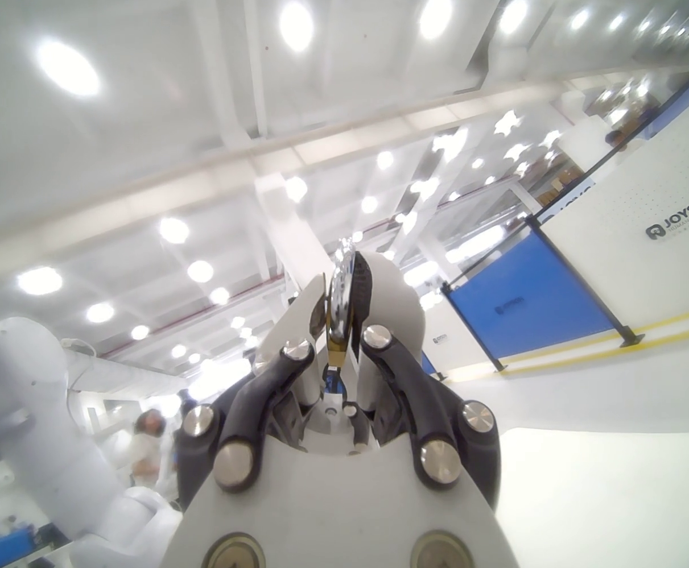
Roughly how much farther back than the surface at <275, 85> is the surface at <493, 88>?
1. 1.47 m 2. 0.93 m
1.
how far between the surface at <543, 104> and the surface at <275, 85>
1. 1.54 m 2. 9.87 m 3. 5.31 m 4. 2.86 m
3.
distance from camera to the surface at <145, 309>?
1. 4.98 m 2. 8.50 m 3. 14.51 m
1.
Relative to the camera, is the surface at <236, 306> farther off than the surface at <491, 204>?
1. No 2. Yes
1.
